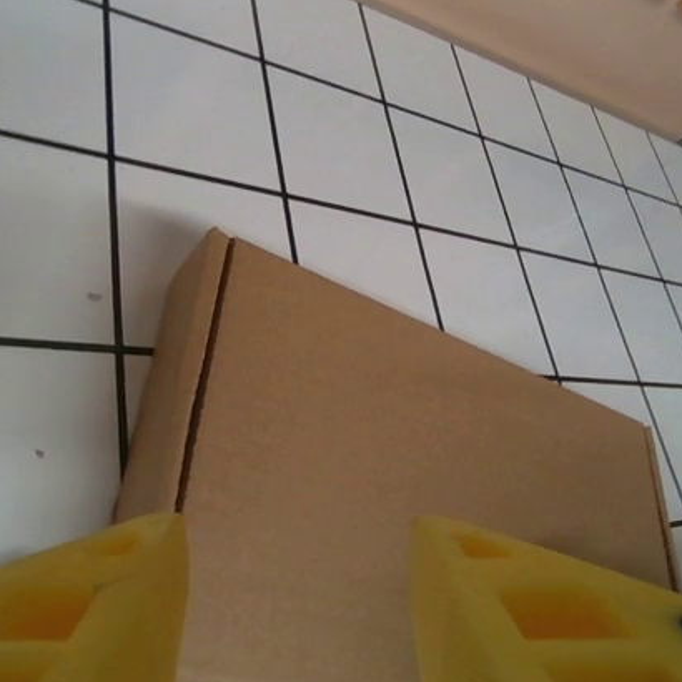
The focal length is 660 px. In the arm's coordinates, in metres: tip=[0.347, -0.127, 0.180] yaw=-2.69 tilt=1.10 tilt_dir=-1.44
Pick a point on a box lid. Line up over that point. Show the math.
Box lid: at (391, 436)
Where the gripper would land: (20, 632)
Offset right in the picture ≈ 0.121 m
Offset up in the picture ≈ 0.077 m
Picture right, in the arm's axes = (cos(yaw), sin(yaw)) = (cos(-2.69), sin(-2.69)) = (-0.900, -0.436)
Picture up, in the arm's axes = (-sin(yaw), cos(yaw)) = (0.436, -0.900)
Move = offset right × picture right + offset up × picture up = 0.121 × (-0.900, -0.436) + 0.077 × (0.436, -0.900) = (-0.075, -0.122) m
Target = tip + move = (0.347, -0.127) + (-0.075, -0.122) = (0.272, -0.249) m
Length of the move = √((-0.075)² + (-0.122)²) = 0.143 m
Lined up before the move (within 0.02 m)? 0.143 ≥ 0.02, so no
